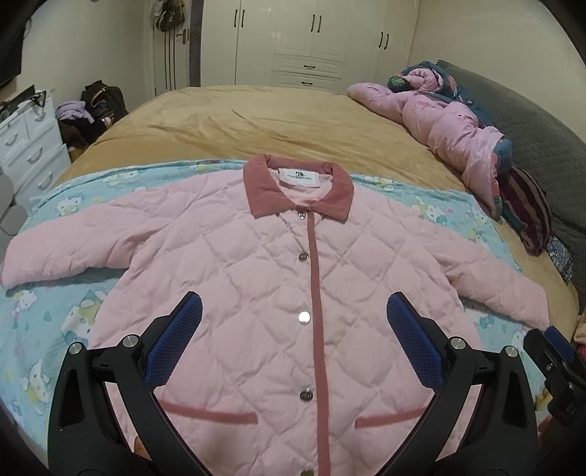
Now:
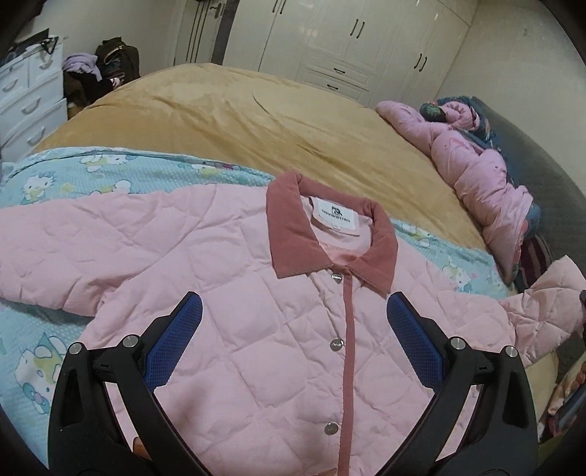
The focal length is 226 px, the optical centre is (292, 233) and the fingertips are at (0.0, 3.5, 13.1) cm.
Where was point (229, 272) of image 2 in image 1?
[221, 220]
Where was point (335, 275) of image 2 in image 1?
[300, 214]
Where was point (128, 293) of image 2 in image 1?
[154, 241]
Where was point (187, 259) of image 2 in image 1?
[192, 217]
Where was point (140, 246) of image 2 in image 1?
[160, 216]
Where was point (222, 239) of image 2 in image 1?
[215, 202]
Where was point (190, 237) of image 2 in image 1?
[193, 204]
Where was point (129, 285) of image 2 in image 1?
[154, 237]
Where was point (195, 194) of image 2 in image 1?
[194, 181]
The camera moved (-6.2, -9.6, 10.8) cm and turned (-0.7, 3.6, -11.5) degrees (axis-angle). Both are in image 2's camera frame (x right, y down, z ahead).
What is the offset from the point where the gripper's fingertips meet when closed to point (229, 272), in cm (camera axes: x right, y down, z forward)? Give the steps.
Same point in image 1: (221, 220)
Lens distortion: small
Corrected for the turn = (221, 220) rotated by (0.7, -3.6, 11.5) degrees = (209, 201)
Parallax in y = 201 - 272 = -71 px
Pixels from centre = 201 - 233 = -32 px
Depth = (focal length × move down - pixels from centre × move ahead) / parallax = (226 × (-9.6) - (-32) × 10.8) / (-71) = (-2169.6 - (-345.6)) / (-71) = -1824 / (-71) = 25.7 cm
Right of the camera ≈ -7.4 cm
Down from the camera ≈ 4.7 cm
From the fingertips = (right, down, depth) - fingertips = (-7.4, 4.7, 25.7) - (0.0, 3.5, 13.1) = (-7.4, 1.2, 12.6) cm
Between the fingers? no
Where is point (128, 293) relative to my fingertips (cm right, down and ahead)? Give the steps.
Same point in image 1: (154, 241)
Lens distortion: too large to triangulate
Depth ≈ 18.0 cm
Right of the camera ≈ -16.8 cm
Down from the camera ≈ 6.1 cm
From the fingertips = (right, down, depth) - fingertips = (-16.8, 6.1, 18.0) - (0.0, 3.5, 13.1) = (-16.8, 2.6, 4.9) cm
Between the fingers? no
